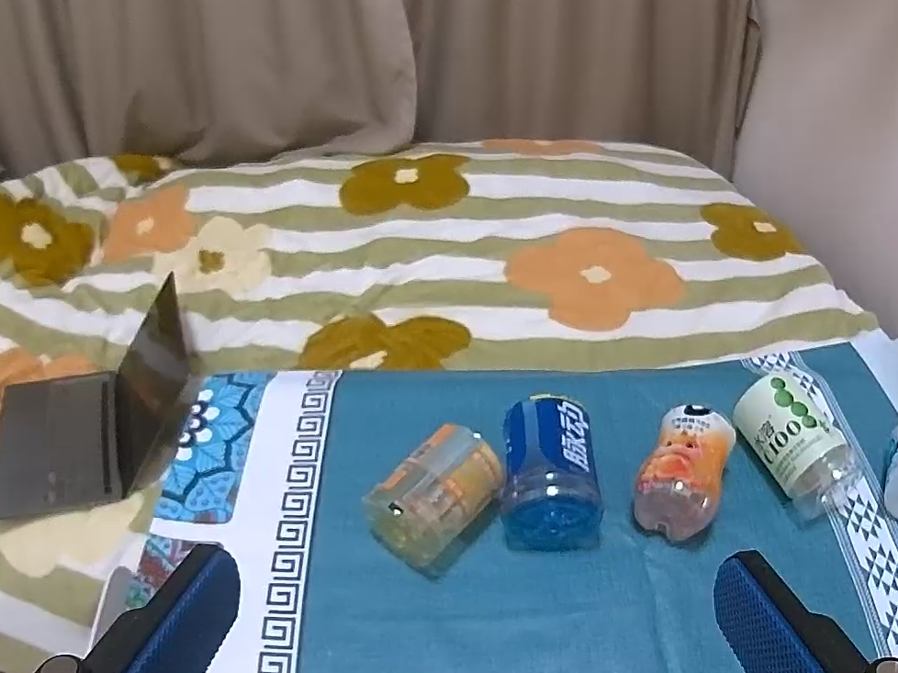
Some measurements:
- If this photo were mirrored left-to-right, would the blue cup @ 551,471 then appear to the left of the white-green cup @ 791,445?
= no
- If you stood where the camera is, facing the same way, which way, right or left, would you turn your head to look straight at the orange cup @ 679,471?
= right
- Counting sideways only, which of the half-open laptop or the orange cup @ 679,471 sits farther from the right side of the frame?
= the half-open laptop
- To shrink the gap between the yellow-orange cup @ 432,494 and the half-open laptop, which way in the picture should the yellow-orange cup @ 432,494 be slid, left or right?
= left
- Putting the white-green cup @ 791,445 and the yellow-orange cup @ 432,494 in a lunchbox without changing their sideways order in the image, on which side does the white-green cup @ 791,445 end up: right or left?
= right
